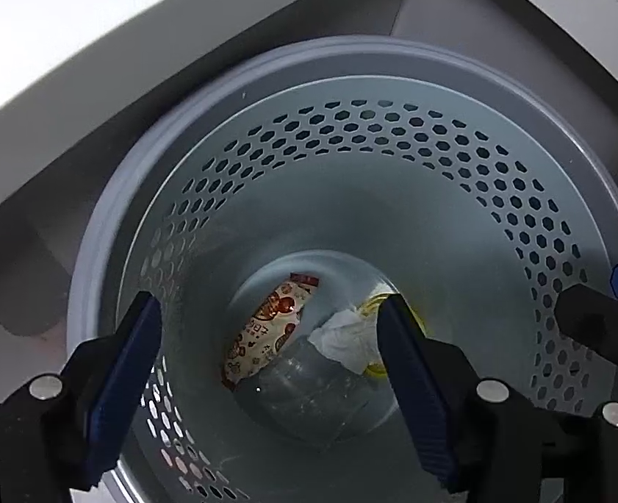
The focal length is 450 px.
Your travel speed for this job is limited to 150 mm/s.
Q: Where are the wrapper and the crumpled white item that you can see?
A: They are lying at the bottom of a round grey bin with holes around its side.
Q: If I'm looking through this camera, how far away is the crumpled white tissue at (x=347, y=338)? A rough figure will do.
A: 38 cm
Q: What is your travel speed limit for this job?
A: Your travel speed limit is 150 mm/s.
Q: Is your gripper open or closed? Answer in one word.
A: Open
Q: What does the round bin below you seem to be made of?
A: Grey plastic
